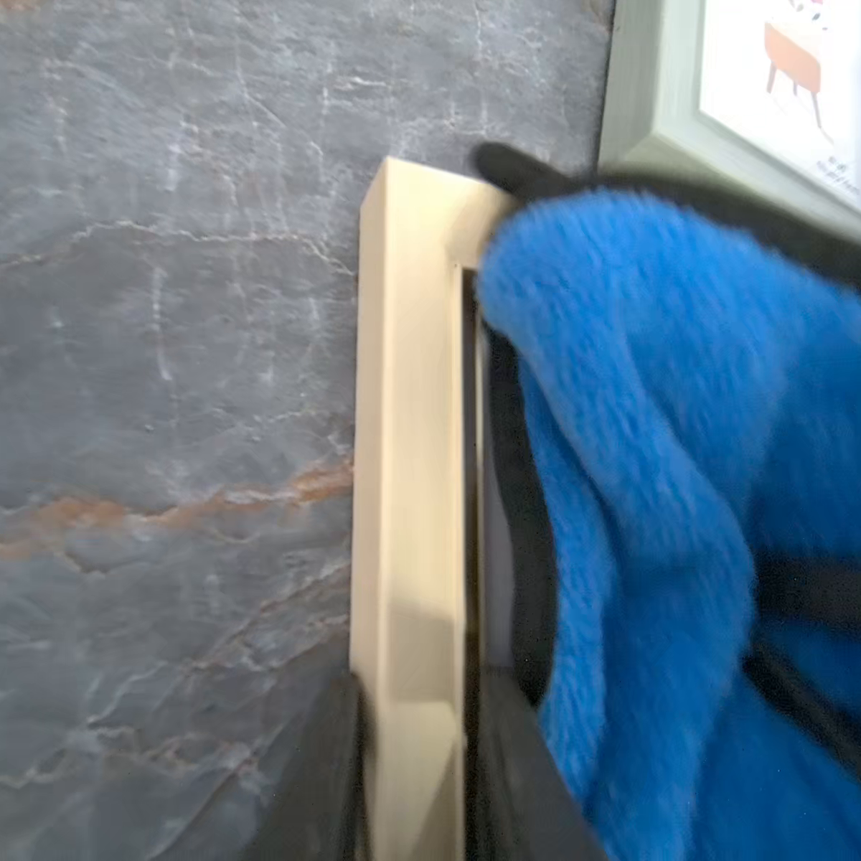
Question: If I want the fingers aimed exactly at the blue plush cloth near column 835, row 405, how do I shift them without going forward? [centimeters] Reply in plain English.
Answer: The end effector points straight at the blue plush cloth after shifting 7.1 cm to the right and 5.5 cm up.

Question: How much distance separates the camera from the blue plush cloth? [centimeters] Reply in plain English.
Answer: The distance from the camera to the blue plush cloth comes out to 7.8 cm.

